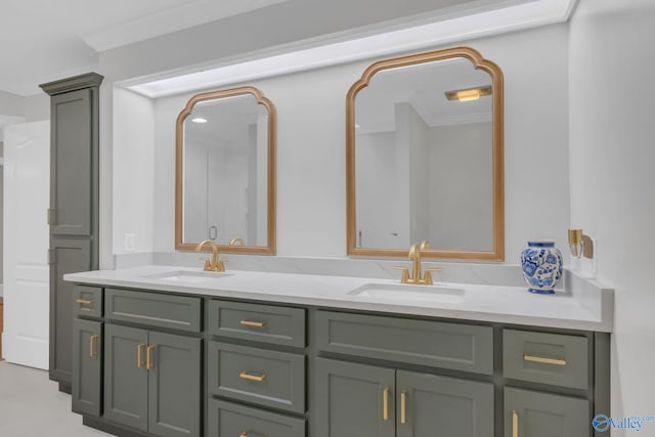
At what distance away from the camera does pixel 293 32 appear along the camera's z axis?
2.05 meters

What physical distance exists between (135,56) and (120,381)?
2.08 meters

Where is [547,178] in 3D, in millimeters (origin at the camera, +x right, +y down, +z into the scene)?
(1086, -197, 1839)

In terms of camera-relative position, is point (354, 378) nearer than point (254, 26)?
Yes

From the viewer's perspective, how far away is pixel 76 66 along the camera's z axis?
10.4 feet

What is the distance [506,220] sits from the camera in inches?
75.1

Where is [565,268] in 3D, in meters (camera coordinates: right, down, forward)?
(1.11, 0.23, 1.73)

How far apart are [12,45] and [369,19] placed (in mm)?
2715

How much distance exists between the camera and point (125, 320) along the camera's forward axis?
213 centimetres

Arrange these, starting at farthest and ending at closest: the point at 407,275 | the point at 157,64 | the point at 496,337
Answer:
the point at 157,64
the point at 407,275
the point at 496,337

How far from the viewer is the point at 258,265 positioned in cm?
248

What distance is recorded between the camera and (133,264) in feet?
8.83

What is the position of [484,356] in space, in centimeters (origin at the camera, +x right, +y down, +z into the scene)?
(57, 50, 135)

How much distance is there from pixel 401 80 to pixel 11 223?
364 cm

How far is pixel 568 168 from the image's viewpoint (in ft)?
5.92

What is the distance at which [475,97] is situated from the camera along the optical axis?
1954mm

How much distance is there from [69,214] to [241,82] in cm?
158

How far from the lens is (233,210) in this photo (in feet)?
8.48

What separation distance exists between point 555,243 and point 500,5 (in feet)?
3.70

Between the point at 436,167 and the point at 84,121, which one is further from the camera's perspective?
the point at 84,121

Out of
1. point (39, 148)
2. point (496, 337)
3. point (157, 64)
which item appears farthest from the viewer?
point (39, 148)

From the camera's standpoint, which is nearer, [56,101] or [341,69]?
[341,69]

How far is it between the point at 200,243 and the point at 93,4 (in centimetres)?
161
